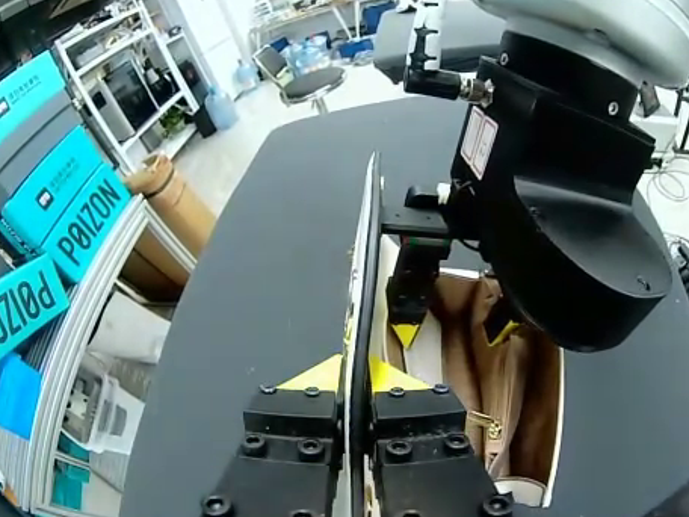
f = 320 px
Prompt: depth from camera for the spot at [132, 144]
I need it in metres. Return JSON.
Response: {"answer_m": 2.58}

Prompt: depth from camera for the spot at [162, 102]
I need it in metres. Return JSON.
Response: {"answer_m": 2.86}

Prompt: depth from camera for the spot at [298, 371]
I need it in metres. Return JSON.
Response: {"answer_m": 0.33}

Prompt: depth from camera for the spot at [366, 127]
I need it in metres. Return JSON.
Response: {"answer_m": 0.61}

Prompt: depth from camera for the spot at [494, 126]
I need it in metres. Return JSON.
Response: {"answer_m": 0.10}

